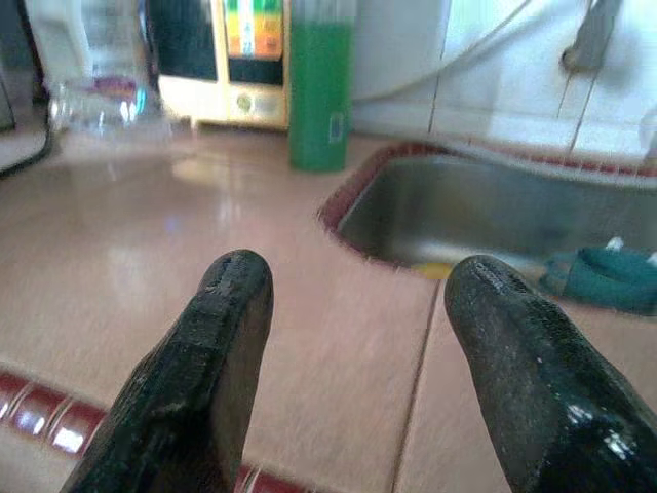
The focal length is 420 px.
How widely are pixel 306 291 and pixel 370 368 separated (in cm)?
6.4

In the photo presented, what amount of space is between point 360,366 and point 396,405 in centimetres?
2.4

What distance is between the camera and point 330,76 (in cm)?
36.4

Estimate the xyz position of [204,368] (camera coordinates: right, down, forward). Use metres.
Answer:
(-0.019, 0.019, 0.062)

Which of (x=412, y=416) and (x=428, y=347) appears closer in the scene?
(x=412, y=416)

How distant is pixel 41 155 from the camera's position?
0.408 m

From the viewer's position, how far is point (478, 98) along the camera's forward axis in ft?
1.836

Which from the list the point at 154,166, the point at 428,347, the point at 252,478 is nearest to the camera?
the point at 252,478

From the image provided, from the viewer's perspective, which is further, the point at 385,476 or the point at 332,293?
the point at 332,293

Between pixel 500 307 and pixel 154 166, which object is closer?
pixel 500 307

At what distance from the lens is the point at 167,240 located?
0.882 feet

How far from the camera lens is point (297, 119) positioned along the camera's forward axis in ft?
1.262

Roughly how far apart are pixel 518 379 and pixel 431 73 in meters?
0.561

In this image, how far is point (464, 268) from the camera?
0.102 metres

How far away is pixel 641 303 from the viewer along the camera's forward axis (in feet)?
1.217

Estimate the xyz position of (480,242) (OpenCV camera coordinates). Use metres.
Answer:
(0.197, -0.002, 0.546)

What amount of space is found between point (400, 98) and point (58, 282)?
0.497 m

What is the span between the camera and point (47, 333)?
0.616 feet

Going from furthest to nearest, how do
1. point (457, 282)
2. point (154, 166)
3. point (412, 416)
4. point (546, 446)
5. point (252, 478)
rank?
point (154, 166) > point (412, 416) > point (252, 478) > point (457, 282) > point (546, 446)

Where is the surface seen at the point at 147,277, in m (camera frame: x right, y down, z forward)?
(-0.104, 0.019, 0.231)

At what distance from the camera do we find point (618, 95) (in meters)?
0.511

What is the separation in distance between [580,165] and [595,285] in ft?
0.549

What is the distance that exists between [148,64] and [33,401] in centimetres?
51.8
